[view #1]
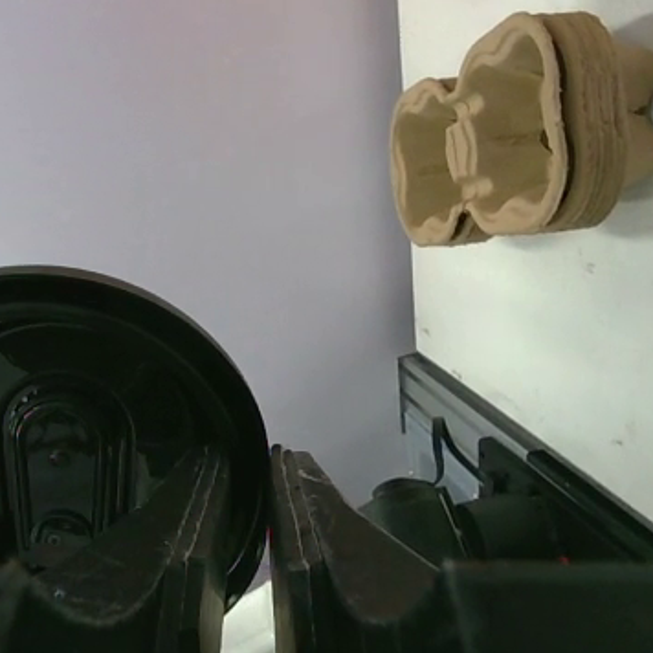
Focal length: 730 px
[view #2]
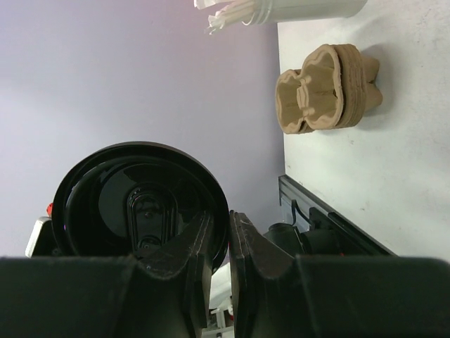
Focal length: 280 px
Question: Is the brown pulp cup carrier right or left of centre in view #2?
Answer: Right

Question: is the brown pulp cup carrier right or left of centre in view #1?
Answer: Right

